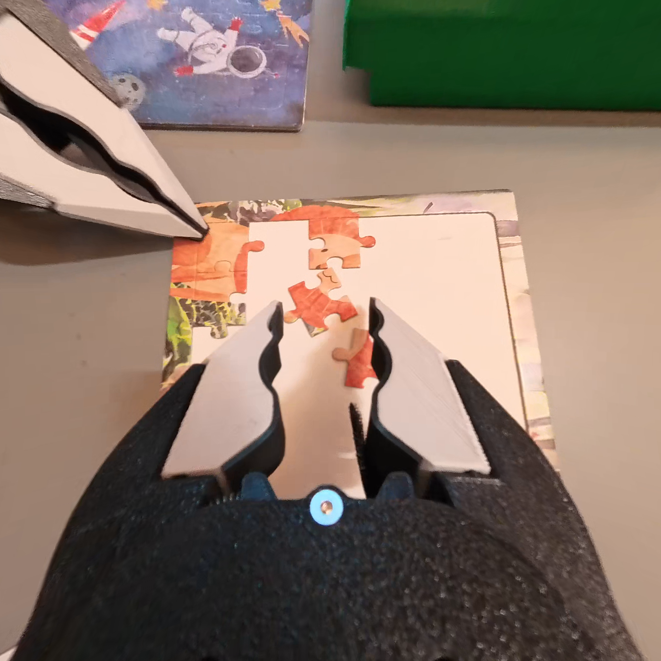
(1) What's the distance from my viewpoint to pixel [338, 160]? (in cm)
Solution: ~19 centimeters
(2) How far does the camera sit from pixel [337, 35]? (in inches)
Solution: ~8 inches
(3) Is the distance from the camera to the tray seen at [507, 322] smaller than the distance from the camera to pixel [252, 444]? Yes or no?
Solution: no
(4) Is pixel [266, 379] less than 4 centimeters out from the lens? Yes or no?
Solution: no
